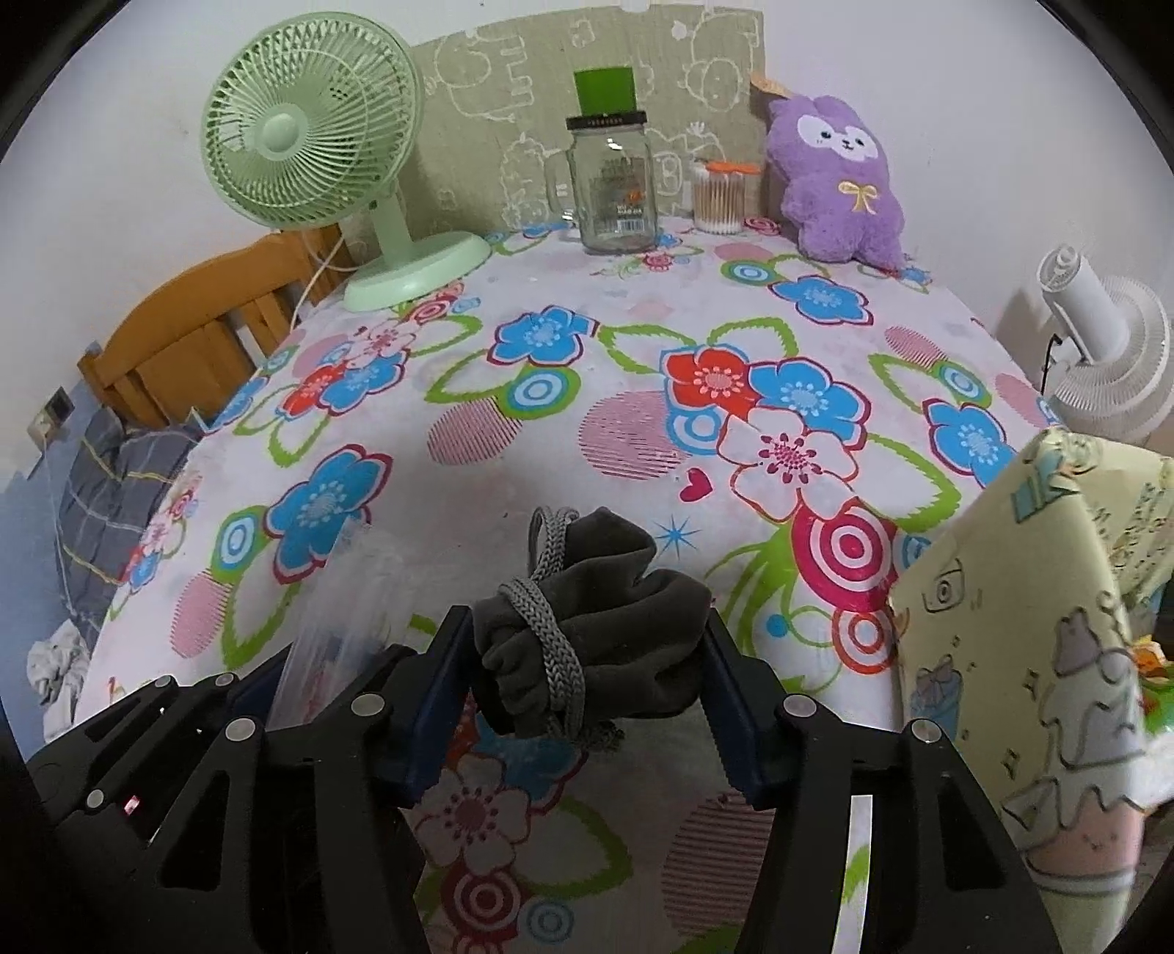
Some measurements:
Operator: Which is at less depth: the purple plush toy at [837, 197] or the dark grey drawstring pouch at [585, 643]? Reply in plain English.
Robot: Between the purple plush toy at [837, 197] and the dark grey drawstring pouch at [585, 643], the one more in the foreground is the dark grey drawstring pouch.
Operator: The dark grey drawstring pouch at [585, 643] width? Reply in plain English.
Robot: A gripper closing on the dark grey drawstring pouch at [585, 643] needs an opening of about 2.1 inches.
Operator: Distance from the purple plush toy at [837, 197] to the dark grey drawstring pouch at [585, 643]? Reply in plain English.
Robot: Going straight from the dark grey drawstring pouch at [585, 643] to the purple plush toy at [837, 197] covers 17.4 inches.
